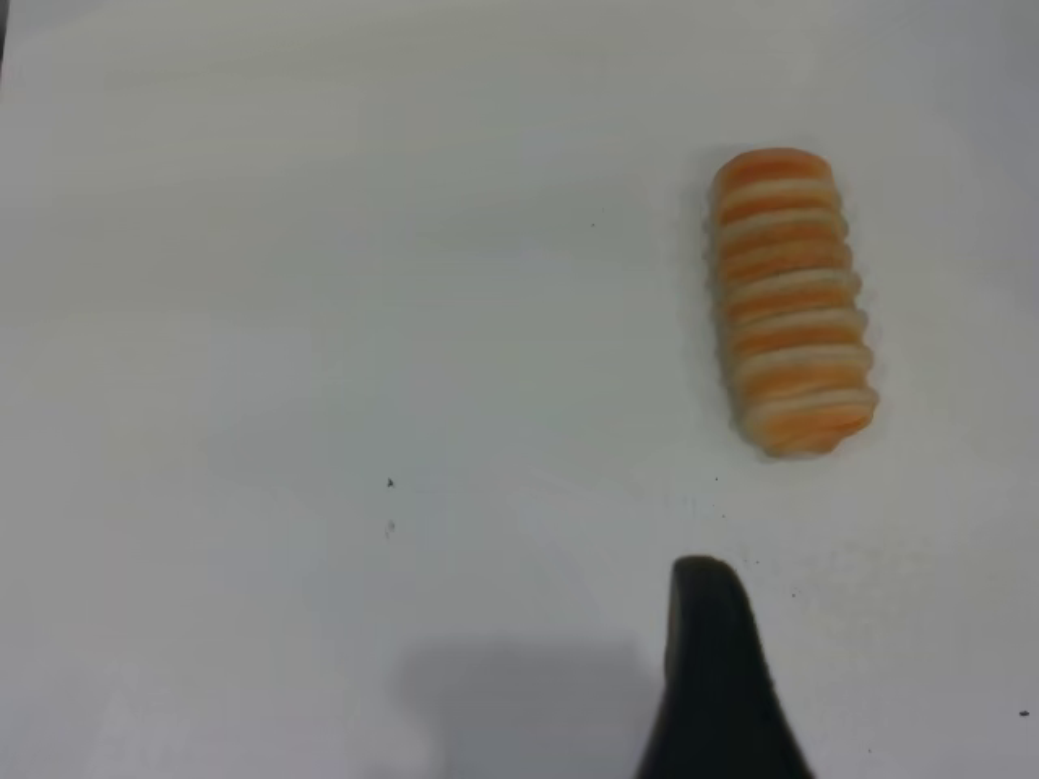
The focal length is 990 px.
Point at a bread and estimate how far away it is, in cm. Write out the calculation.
Location: (791, 299)
Opposite edges: (770, 148), (808, 455)
Apparent size = sqrt((808 - 770)**2 + (455 - 148)**2) = 309 px
Actual size ~ 14.9 cm
Distance = focal length * actual size / apparent size = 990 * 14.9 / 309 = 47.7 cm
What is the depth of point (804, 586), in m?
0.45
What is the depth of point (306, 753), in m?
0.44
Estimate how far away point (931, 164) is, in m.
0.51
